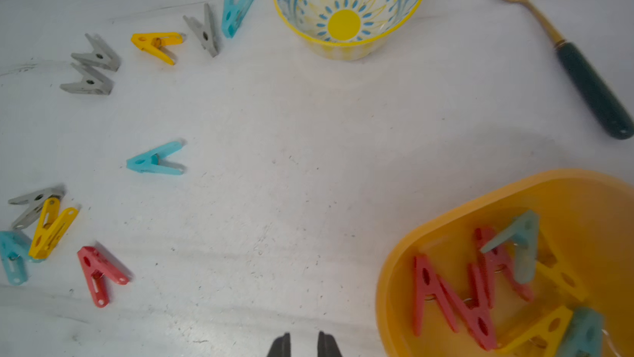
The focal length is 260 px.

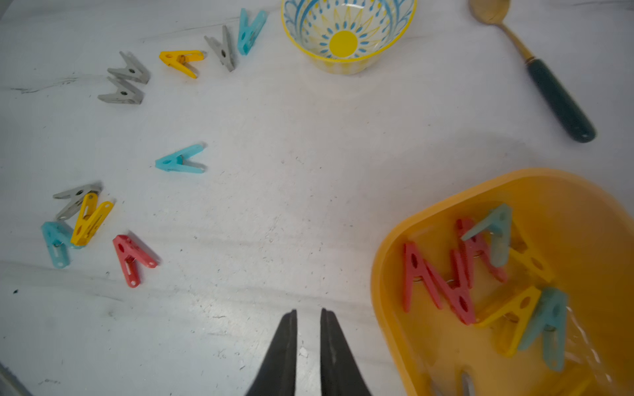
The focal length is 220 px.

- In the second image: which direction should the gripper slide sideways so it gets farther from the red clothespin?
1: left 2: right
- 2: right
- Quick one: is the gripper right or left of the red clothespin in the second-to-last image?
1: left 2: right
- 2: right
